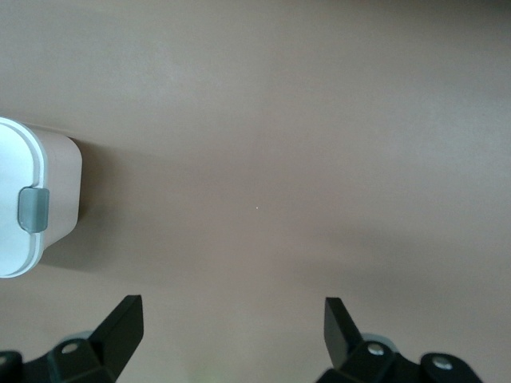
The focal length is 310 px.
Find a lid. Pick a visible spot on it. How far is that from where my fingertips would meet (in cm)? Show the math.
Where the fingertips would meet: at (237, 305), depth: about 16.4 cm
Lid: at (24, 195), depth: about 43.1 cm
Forward = object depth - fingertip depth = 43.1 - 16.4 = 26.7 cm
Right of the fingertips: about -31.8 cm
Down from the fingertips: about -5.6 cm
Straight-line distance = sqrt(forward^2 + right^2 + down^2) = sqrt(26.7^2 + (-31.8)^2 + (-5.6)^2) = 41.9 cm
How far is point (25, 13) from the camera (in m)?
0.535
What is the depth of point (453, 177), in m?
0.559
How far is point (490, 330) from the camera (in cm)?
60.9
